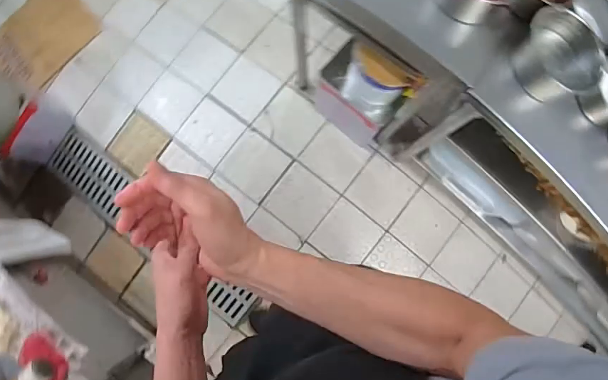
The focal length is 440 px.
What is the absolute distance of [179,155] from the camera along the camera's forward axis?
1.513 metres

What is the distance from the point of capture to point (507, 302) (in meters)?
1.555

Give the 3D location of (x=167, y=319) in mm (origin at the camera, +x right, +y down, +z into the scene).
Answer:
(-149, 142, 450)

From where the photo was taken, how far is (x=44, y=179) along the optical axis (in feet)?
4.860

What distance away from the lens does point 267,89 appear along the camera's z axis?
60.86 inches

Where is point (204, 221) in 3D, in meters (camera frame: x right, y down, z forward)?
(-0.090, 0.028, 0.390)

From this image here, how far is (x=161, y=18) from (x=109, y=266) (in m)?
0.979

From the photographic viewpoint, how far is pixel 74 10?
1.554 metres

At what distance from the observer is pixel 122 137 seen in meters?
1.524

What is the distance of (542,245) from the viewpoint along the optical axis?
3.971 feet

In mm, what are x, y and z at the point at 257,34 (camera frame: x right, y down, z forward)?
(-165, -577, 1547)

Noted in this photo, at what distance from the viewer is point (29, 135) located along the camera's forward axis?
1483 millimetres

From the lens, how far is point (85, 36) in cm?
154.5
